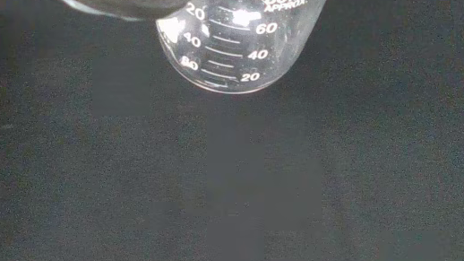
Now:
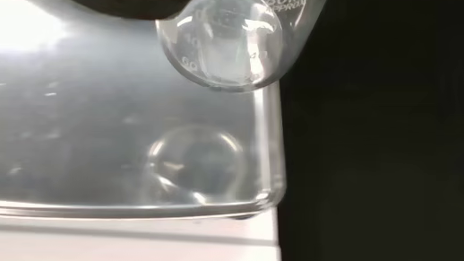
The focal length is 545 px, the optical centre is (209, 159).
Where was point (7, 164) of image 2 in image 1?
out of view
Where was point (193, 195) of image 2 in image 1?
out of view
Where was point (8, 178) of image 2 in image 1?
out of view
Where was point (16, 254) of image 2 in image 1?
out of view
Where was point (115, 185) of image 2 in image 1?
out of view
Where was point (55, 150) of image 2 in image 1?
out of view
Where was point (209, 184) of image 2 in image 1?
out of view
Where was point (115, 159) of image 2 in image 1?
out of view
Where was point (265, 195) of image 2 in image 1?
out of view
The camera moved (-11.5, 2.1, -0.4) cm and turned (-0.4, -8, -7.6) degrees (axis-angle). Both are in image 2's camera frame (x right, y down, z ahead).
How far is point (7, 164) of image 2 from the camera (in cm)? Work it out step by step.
Same point in image 1: out of view, so can't triangulate
Depth by eye ~ 21.8 cm
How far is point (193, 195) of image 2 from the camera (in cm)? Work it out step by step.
Same point in image 1: out of view, so can't triangulate
Depth by eye ~ 22.2 cm
